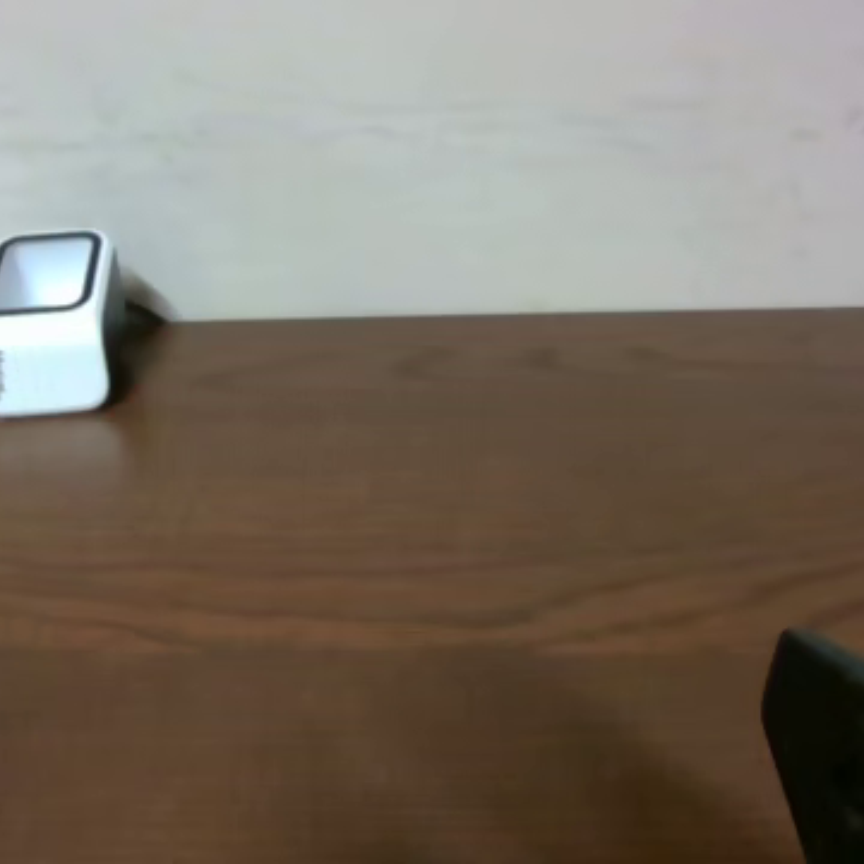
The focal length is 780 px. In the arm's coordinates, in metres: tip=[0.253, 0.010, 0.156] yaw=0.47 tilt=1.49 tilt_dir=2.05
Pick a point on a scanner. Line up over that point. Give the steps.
Scanner: at (42, 322)
Spot straight below the gripper: below the picture
Offset right in the picture: about -0.196 m
Offset up in the picture: about 0.364 m
Picture right, in the arm's axes = (cos(yaw), sin(yaw)) = (cos(0.47), sin(0.47)) = (0.892, 0.453)
Picture up, in the arm's axes = (-sin(yaw), cos(yaw)) = (-0.453, 0.892)
Move = offset right * picture right + offset up * picture up = -0.196 * (0.892, 0.453) + 0.364 * (-0.453, 0.892) = (-0.340, 0.236) m
Target = tip + move = (0.253, 0.010) + (-0.340, 0.236) = (-0.087, 0.246) m
Distance to move = sqrt((-0.340)^2 + 0.236^2) = 0.414 m
Lined up to begin with (within 0.02 m)? 0.414 >= 0.02, so no
